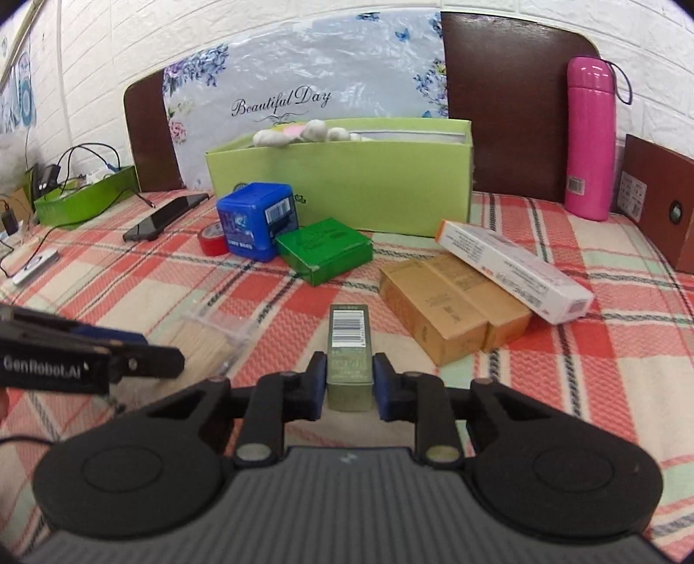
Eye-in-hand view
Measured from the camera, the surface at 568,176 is 315 millimetres away.
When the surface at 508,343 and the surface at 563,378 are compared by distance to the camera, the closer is the surface at 563,378.
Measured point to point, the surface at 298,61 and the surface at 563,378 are 470 millimetres apart.
